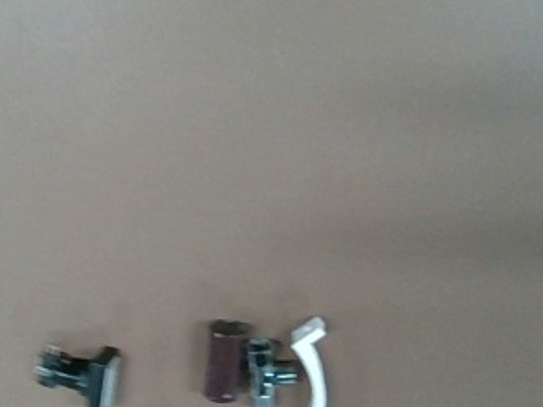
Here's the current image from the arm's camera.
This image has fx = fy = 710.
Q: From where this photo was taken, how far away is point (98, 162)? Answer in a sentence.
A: From where the picture was taken, point (98, 162) is about 53.4 cm away.
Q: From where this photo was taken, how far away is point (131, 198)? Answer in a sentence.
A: From where the picture was taken, point (131, 198) is about 54.2 cm away.
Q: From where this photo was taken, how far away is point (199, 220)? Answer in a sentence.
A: From where the picture was taken, point (199, 220) is about 54.9 cm away.
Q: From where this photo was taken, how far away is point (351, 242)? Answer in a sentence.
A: From where the picture was taken, point (351, 242) is about 55.8 cm away.
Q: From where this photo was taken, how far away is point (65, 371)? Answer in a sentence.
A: From where the picture was taken, point (65, 371) is about 55.7 cm away.
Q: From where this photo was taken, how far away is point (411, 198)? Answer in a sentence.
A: From where the picture was taken, point (411, 198) is about 55.2 cm away.
